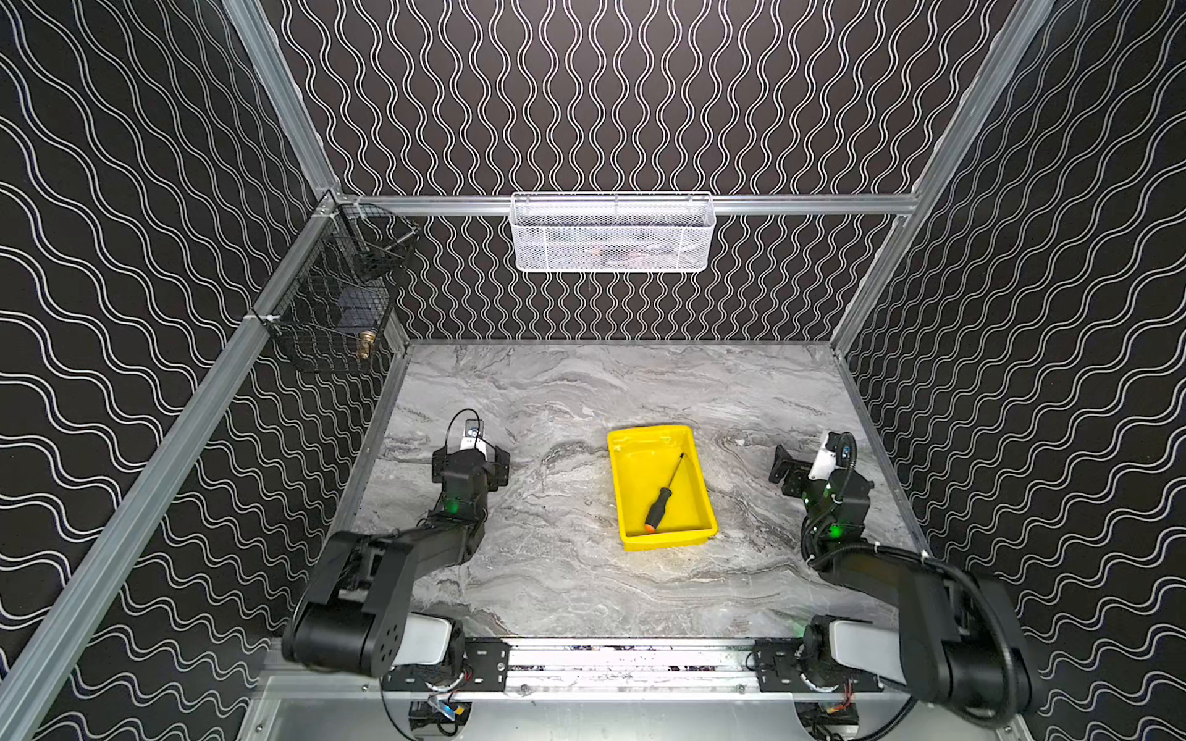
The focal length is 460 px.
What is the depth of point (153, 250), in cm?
55.7
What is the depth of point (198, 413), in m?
0.601
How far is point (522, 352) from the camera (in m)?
1.209
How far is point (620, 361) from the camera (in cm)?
118.7
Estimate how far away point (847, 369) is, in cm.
124.5
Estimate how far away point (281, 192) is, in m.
0.814
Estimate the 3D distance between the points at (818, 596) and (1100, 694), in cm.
34.6
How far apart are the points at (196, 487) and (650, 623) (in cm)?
72.3
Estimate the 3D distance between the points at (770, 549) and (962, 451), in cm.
38.4
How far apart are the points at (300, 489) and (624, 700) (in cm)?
68.3
